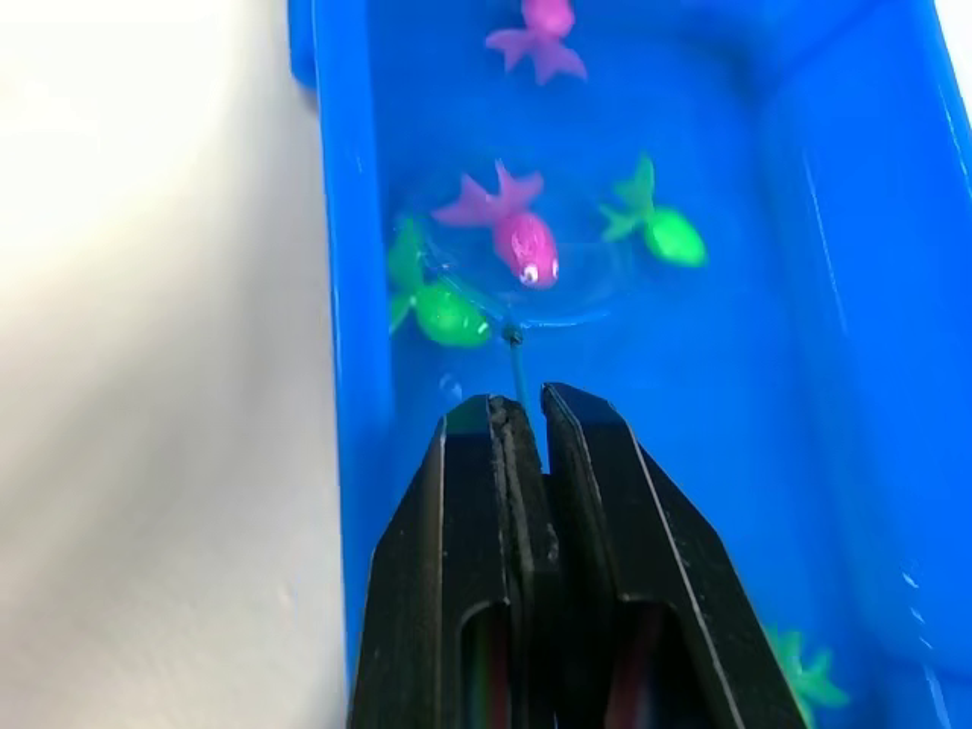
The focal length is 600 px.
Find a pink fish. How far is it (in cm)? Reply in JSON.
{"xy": [524, 245], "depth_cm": 16.7}
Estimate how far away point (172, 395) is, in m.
0.161
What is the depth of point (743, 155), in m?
0.217
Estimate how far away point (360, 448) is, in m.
0.101
